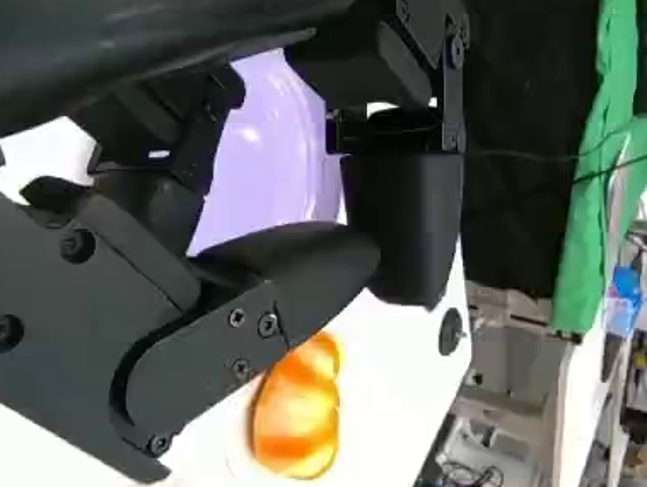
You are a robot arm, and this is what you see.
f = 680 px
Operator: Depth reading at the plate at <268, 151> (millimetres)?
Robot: The depth is 430 mm.
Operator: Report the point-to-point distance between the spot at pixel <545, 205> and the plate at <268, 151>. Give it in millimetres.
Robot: Straight line: 646 mm.
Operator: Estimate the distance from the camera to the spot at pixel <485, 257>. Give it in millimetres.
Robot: 1055 mm.
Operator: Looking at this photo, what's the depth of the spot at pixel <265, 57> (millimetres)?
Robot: It's roughly 410 mm from the lens.
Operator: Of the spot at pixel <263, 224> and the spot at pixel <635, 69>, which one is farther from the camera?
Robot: I'd go with the spot at pixel <635, 69>.
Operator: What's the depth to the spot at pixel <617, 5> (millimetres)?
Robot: 829 mm, roughly.
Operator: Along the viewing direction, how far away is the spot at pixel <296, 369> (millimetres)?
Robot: Close to 472 mm.
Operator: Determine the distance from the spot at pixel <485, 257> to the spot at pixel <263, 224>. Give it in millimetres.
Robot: Looks like 684 mm.
